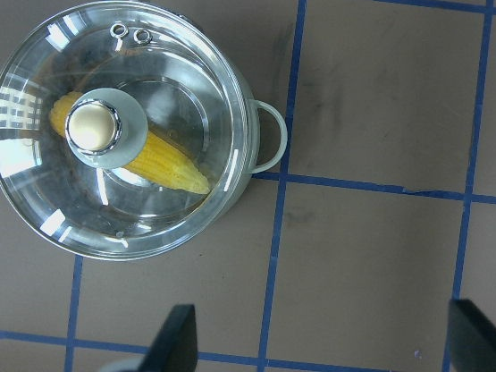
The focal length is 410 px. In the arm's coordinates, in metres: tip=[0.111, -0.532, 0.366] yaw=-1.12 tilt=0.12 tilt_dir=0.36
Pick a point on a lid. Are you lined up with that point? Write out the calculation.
Lid: at (110, 71)
Spot straight below the gripper: (295, 211)
Gap right in the picture ≈ -0.200 m
Gap up in the picture ≈ 0.162 m
Picture right, in the arm's axes = (cos(yaw), sin(yaw)) = (cos(-1.12), sin(-1.12)) = (0.436, -0.900)
Picture up, in the arm's axes = (-sin(yaw), cos(yaw)) = (0.900, 0.436)
Move = gap right × picture right + gap up × picture up = -0.200 × (0.436, -0.900) + 0.162 × (0.900, 0.436) = (0.059, 0.251) m
New position = tip + move = (0.111, -0.532) + (0.059, 0.251) = (0.170, -0.281) m
Distance to move = √(0.059² + 0.251²) = 0.258 m
Lined up (within 0.02 m)? 0.258 ≥ 0.02, so no
